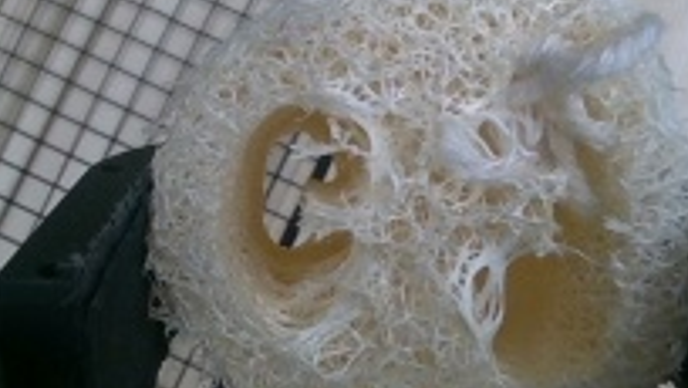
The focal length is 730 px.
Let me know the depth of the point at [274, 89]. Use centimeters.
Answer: 6.4cm
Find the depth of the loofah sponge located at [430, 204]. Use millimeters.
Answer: 65mm
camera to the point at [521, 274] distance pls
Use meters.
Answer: 0.069m
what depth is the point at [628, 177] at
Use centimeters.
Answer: 6.3cm
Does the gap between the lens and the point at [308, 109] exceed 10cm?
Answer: nope
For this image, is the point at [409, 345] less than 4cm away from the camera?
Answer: nope
